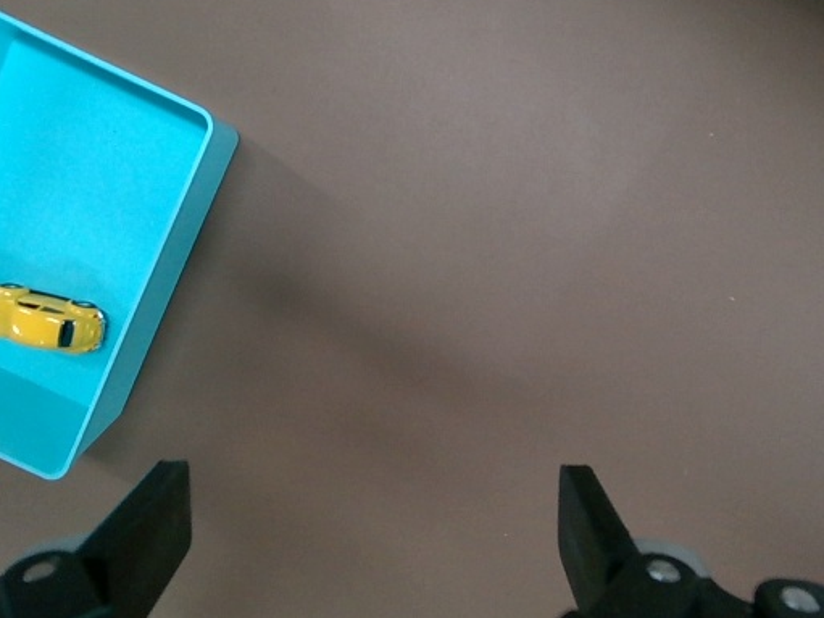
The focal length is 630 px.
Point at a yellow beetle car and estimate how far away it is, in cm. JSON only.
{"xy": [33, 318], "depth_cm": 54.4}
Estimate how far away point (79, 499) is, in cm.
60.6
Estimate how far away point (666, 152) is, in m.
0.561
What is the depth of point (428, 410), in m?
0.590
